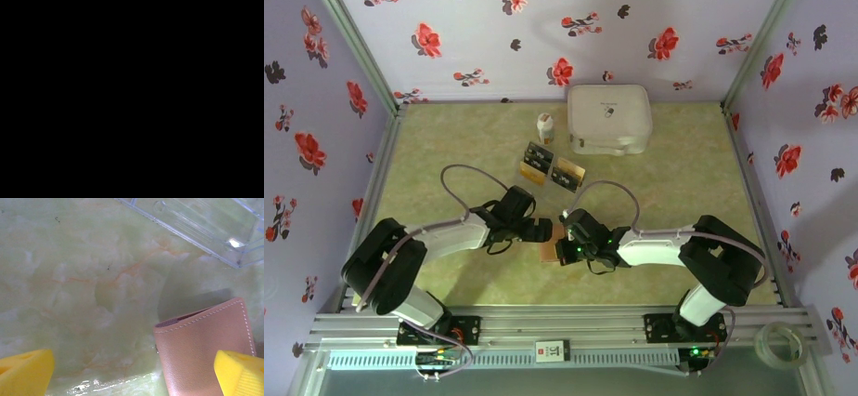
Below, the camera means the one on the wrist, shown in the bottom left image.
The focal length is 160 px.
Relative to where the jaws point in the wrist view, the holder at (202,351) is 1.0 cm down.
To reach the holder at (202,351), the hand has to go right.
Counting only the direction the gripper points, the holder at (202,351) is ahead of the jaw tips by 0.7 cm.
